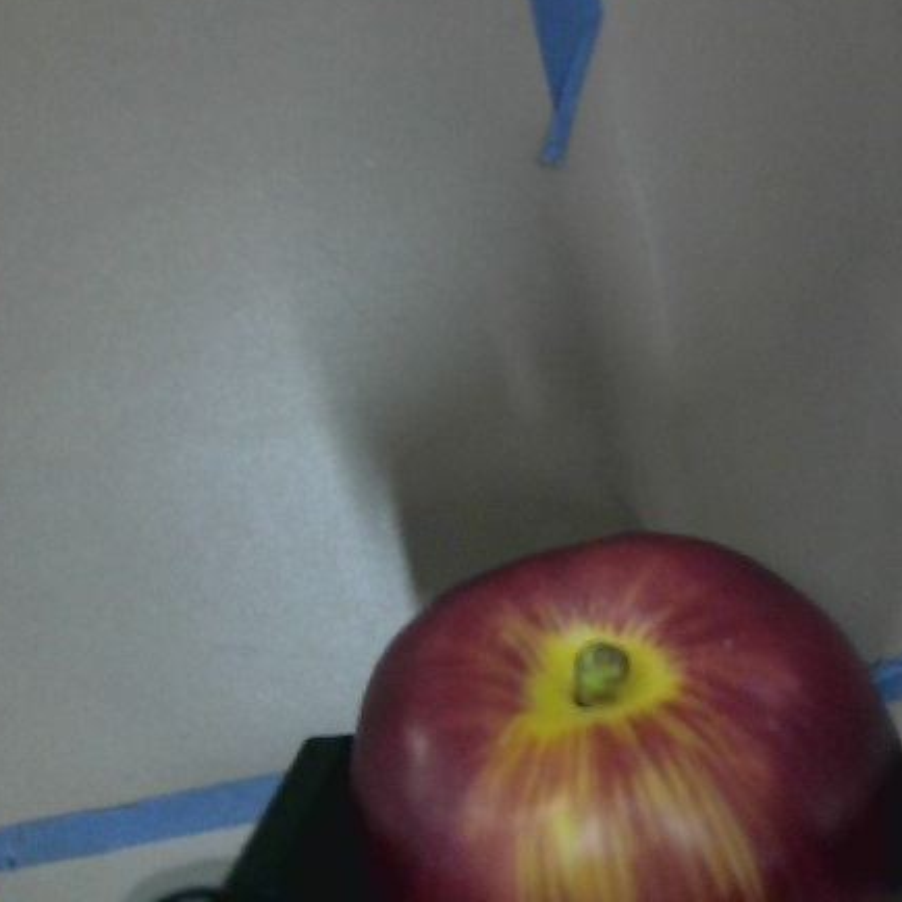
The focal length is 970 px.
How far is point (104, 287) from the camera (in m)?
0.152
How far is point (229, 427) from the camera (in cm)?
15.8
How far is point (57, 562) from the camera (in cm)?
16.7
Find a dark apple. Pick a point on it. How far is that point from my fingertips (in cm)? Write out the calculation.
Where the fingertips would meet: at (644, 751), depth ~ 16.0 cm
Dark apple: at (618, 720), depth ~ 12.2 cm
Ahead = object depth - fingertip depth = 12.2 - 16.0 = -3.8 cm
Right of the fingertips ~ -0.6 cm
Down from the fingertips ~ -1.8 cm
Total distance = sqrt(ahead**2 + right**2 + down**2) = sqrt((-3.8)**2 + (-0.6)**2 + (-1.8)**2) = 4.2 cm
